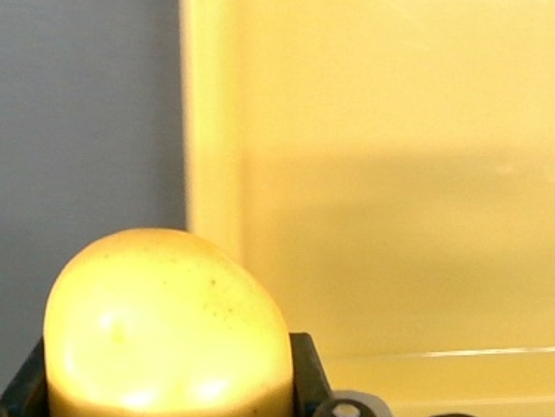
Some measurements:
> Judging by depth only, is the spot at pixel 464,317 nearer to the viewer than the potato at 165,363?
No.
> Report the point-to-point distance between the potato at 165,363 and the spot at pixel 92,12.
0.200 m.
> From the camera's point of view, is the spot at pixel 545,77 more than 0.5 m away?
No.
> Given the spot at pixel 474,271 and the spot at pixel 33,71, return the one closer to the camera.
The spot at pixel 33,71.
